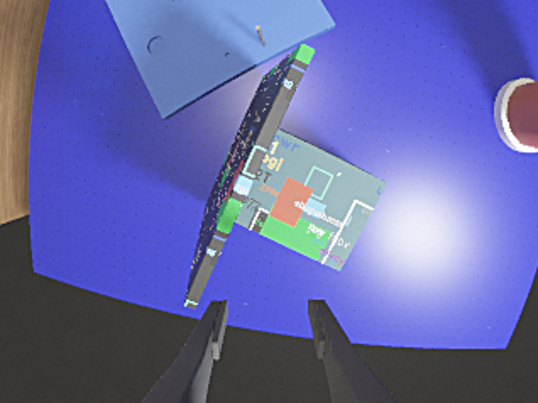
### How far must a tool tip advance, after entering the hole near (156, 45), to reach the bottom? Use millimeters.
6

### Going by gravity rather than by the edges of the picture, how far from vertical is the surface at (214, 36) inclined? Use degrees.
90

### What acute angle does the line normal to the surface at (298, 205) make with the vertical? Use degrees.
0

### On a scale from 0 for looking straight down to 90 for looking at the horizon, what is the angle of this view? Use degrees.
12

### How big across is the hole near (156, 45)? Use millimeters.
23

